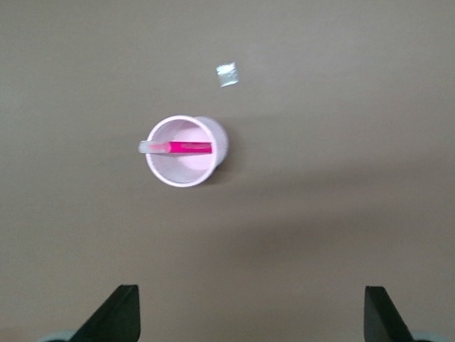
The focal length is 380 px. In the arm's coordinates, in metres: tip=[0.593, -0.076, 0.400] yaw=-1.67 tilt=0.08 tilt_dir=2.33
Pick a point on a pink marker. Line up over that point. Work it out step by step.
Pink marker: pixel (147, 146)
Spot straight below the gripper: (284, 151)
Gap right in the image ≈ -0.165 m
Gap up in the image ≈ 0.025 m
Image right, in the arm's axes = (cos(yaw), sin(yaw)) = (cos(-1.67), sin(-1.67)) = (-0.099, -0.995)
Image up, in the arm's axes = (-sin(yaw), cos(yaw)) = (0.995, -0.099)
Move = gap right × image right + gap up × image up = -0.165 × (-0.099, -0.995) + 0.025 × (0.995, -0.099) = (0.041, 0.162) m
New position = tip + move = (0.593, -0.076) + (0.041, 0.162) = (0.634, 0.086) m
Length of the move = √(0.041² + 0.162²) = 0.167 m
Lined up already (within 0.02 m)? 0.167 ≥ 0.02, so no
